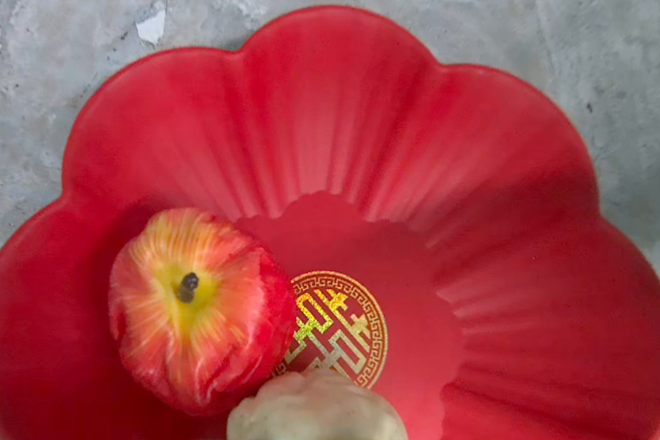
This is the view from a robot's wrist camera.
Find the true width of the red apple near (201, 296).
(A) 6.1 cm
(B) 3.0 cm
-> (A) 6.1 cm
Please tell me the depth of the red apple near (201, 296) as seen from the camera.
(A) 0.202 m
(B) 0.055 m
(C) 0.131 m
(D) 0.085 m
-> (C) 0.131 m
